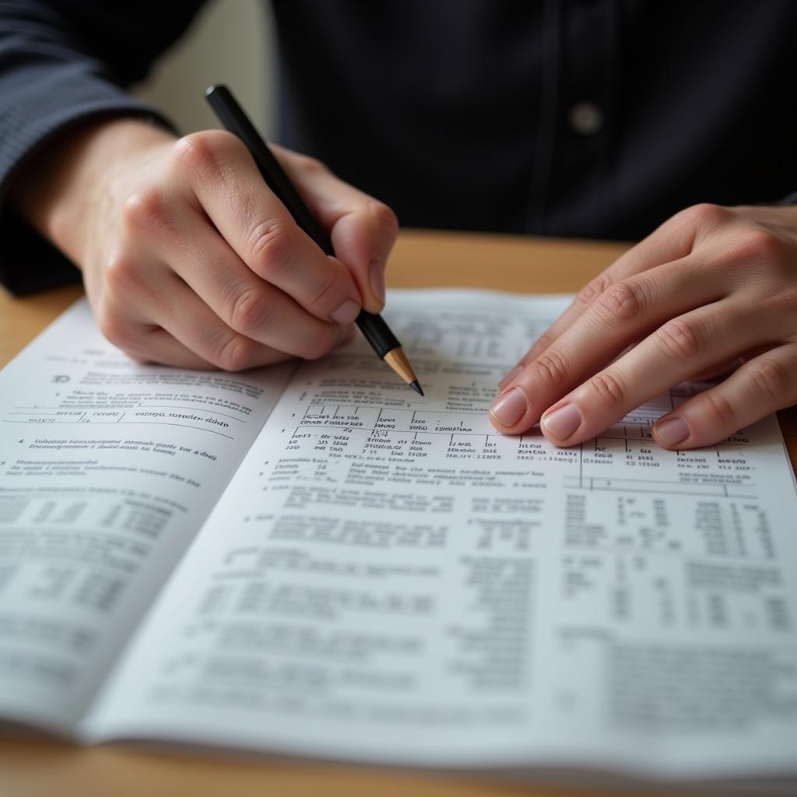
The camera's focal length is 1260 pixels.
Q: Range to the black pencil at (307, 224)? I need it in centimetres. Leave out the unit.
A: 45.5
Q: Tell me the distance between the camera and the point at (452, 406). I need it in centimetres. Leave out the unit.
A: 44.1
Q: Distance from camera to the point at (107, 658): does it exceed 56 cm?
A: Nope
